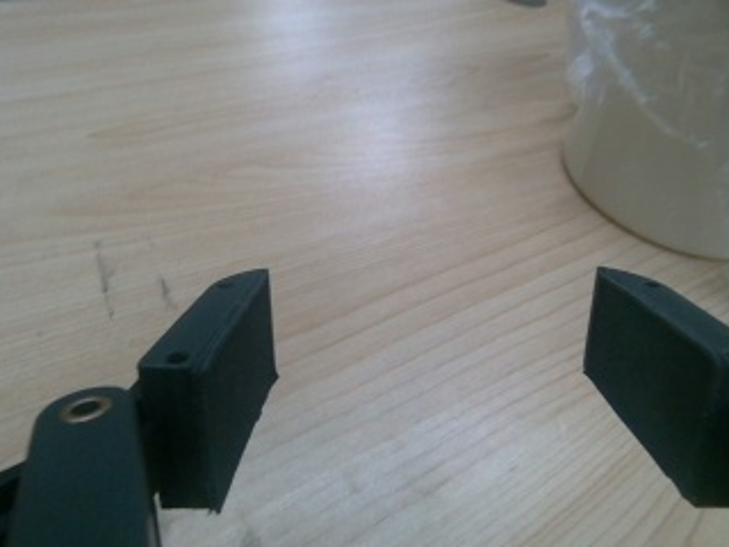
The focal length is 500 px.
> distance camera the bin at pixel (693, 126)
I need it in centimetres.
20.1
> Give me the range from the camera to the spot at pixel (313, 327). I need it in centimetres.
19.8
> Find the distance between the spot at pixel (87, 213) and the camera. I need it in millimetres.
227
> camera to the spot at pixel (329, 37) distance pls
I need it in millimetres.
364
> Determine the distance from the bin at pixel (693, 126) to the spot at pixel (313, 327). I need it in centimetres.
17.8
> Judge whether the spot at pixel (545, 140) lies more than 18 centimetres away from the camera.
Yes.
